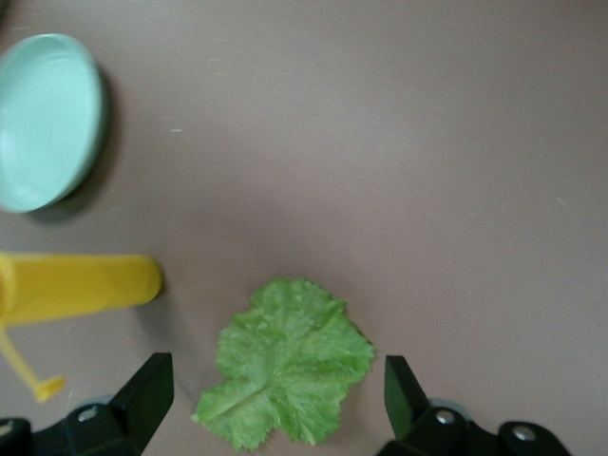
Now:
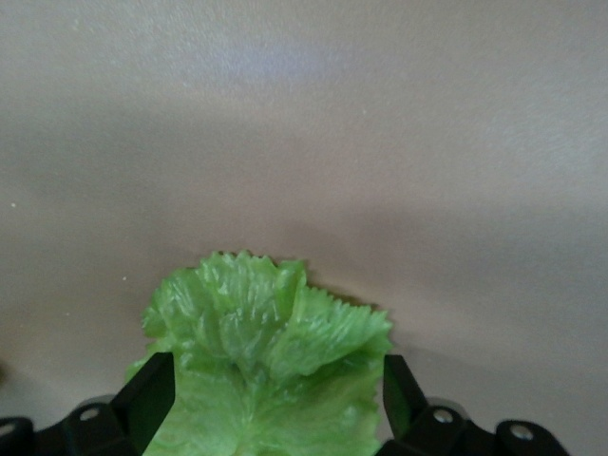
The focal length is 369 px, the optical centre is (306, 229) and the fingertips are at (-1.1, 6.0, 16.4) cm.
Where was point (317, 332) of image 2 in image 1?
[335, 336]
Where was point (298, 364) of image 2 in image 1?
[318, 349]
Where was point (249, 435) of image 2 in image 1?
[274, 382]
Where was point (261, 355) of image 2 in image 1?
[301, 339]
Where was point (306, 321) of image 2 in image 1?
[332, 328]
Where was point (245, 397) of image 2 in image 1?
[282, 359]
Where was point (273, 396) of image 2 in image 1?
[296, 365]
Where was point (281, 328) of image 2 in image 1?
[317, 330]
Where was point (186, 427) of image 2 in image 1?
[247, 356]
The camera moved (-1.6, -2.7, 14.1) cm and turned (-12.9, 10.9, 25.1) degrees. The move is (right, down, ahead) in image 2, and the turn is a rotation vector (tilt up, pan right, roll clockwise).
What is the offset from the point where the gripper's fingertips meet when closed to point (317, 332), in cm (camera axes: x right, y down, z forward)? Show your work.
Match in image 1: (335, 336)
Lens distortion: small
Without the rotation = (335, 336) rotated by (12.9, -10.9, -25.1) degrees = (290, 246)
Shift in y = 246 - 332 = -86 px
Pixels from centre = 246 - 229 = 17 px
Depth = (focal length * move down - pixels from centre * move ahead) / shift = (369 * (-2.7) - 17 * 14.1) / (-86) = (-996.3 - 239.7) / (-86) = -1236 / (-86) = 14.4 cm
Right of the camera = (x - centre x) * depth / focal length = (317 - 306) * 14.4 / 369 = 0.4 cm
Down from the camera = (y - centre y) * depth / focal length = (332 - 229) * 14.4 / 369 = 4.0 cm
Offset = (right, down, depth) - fingertips = (0.4, 4.0, 14.4) - (-1.1, 6.0, 16.4) = (1.5, -2.0, -2.0) cm
Would the fingertips close on that exact spot? no
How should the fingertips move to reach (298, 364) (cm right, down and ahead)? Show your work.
Match in image 1: (318, 349)
Lens distortion: small
Without the rotation = (318, 349) rotated by (12.9, -10.9, -25.1) degrees = (281, 264)
Shift in y = 264 - 364 = -100 px
Pixels from centre = 264 - 229 = 35 px
Depth = (focal length * move down - pixels from centre * move ahead) / shift = (369 * (-2.7) - 35 * 14.1) / (-100) = (-996.3 - 493.5) / (-100) = -1489.8 / (-100) = 14.9 cm
Right of the camera = (x - centre x) * depth / focal length = (298 - 306) * 14.9 / 369 = -0.3 cm
Down from the camera = (y - centre y) * depth / focal length = (364 - 229) * 14.9 / 369 = 5.5 cm
Offset = (right, down, depth) - fingertips = (-0.3, 5.5, 14.9) - (-1.1, 6.0, 16.4) = (0.8, -0.5, -1.5) cm
Would the fingertips close on that exact spot? yes
